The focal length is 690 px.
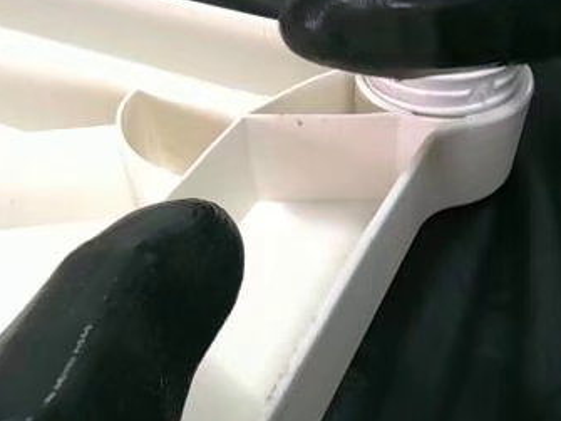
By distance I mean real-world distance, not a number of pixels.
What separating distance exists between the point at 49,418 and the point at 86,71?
18.3cm

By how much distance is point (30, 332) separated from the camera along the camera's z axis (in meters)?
0.068

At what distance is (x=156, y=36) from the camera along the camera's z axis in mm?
221

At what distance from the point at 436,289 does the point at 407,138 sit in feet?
0.136

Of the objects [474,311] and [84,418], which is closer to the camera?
[84,418]

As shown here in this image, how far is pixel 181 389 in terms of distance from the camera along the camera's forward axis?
0.085 metres

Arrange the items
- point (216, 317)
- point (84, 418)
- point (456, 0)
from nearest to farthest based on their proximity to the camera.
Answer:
point (84, 418)
point (216, 317)
point (456, 0)

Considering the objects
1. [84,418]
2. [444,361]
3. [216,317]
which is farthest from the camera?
[444,361]

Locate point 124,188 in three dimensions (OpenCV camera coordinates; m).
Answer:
(-0.042, -0.006, 0.197)

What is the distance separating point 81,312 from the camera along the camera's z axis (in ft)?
0.228

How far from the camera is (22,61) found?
236 millimetres

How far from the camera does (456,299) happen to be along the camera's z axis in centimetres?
17.8

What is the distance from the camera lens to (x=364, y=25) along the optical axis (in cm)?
13.8

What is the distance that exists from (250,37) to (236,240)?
4.66 inches

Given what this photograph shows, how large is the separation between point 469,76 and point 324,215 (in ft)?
0.178

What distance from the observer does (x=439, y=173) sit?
0.185 meters

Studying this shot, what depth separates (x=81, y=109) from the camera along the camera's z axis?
0.741 feet

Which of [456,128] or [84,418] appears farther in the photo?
[456,128]

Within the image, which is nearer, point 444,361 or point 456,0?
point 456,0

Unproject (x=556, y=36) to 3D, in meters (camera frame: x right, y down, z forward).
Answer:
(0.055, -0.035, 0.129)

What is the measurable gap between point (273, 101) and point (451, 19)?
0.213 ft

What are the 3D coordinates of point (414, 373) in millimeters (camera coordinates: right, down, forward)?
(33, 39, 163)
